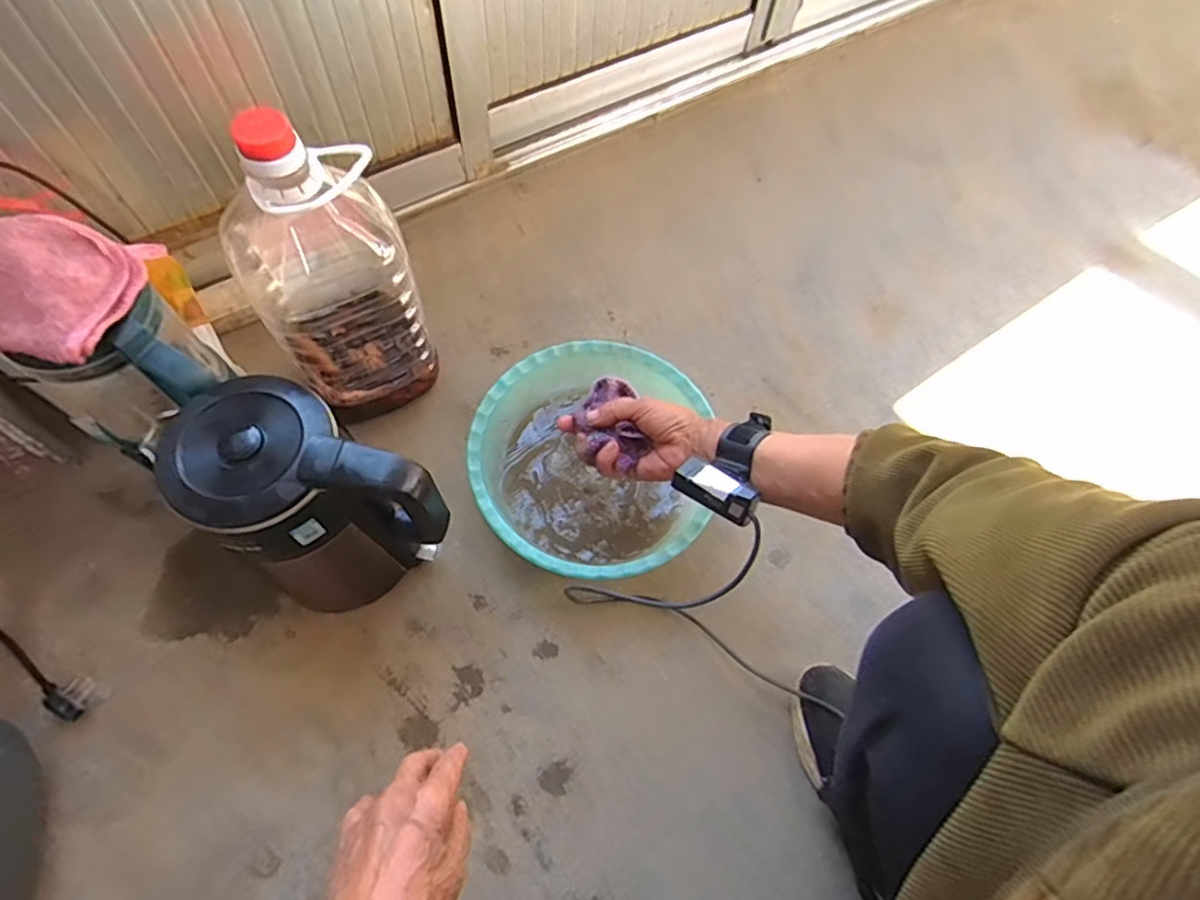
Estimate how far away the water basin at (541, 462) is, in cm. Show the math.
Opposite edges: (473, 414), (713, 412)
True span ≈ 27.3 cm
Apparent span = √((713 − 473)² + (414 − 412)²) = 240 px
Focal length ≈ 610 px
Depth = focal length × true span / apparent span = 610 × 27.3 / 240 = 69.4 cm
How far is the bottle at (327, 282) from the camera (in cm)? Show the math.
Opposite edges: (261, 105), (376, 415)
True span ≈ 33.9 cm
Apparent span = √((376 − 261)² + (415 − 105)²) = 331 px
Depth = focal length × true span / apparent span = 610 × 33.9 / 331 = 62.5 cm
